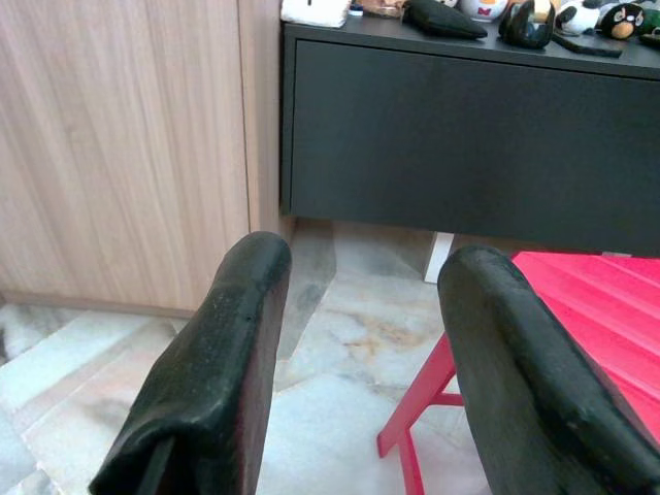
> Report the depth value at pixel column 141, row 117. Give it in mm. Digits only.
538
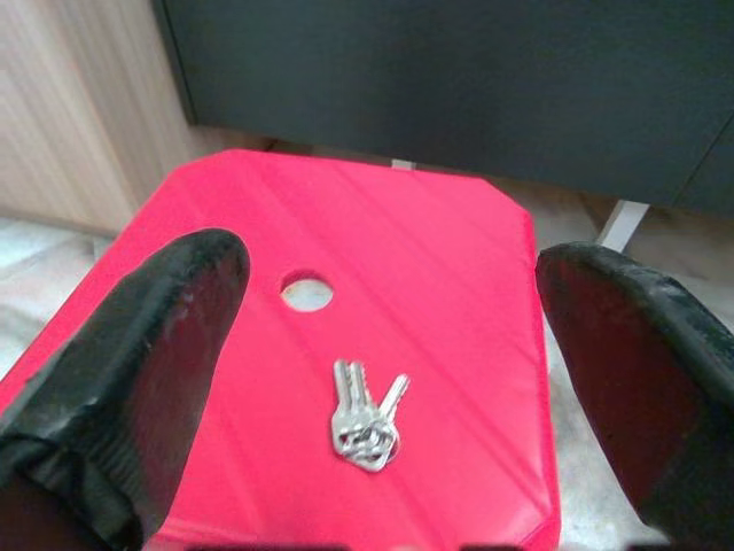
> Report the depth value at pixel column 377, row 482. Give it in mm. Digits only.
182
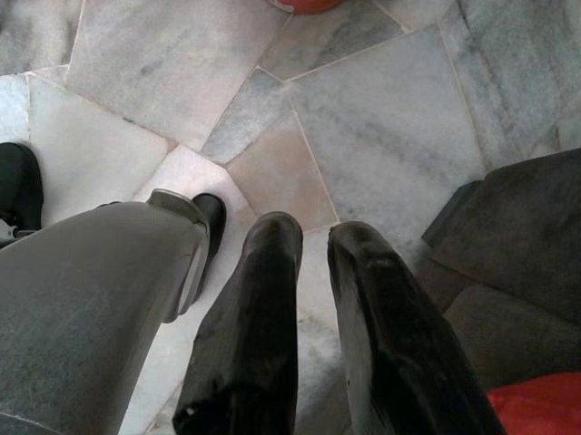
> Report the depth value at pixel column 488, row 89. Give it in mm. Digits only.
657
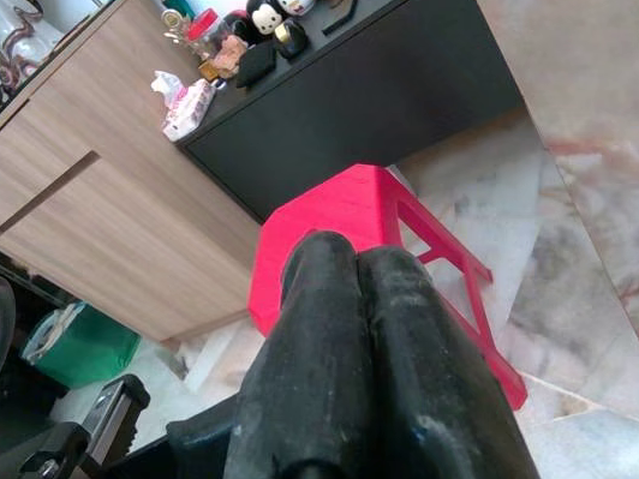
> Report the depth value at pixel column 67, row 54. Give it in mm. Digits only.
1065
